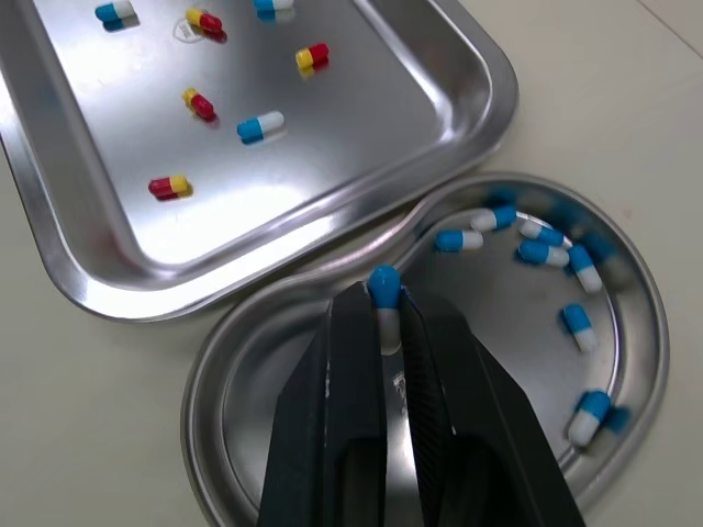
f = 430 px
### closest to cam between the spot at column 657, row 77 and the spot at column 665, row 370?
The spot at column 665, row 370

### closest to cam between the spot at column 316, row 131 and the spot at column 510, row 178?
The spot at column 510, row 178

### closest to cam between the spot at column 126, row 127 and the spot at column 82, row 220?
The spot at column 82, row 220

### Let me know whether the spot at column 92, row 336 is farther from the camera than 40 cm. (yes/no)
No

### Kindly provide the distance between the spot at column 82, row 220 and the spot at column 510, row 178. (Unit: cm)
17.8 cm

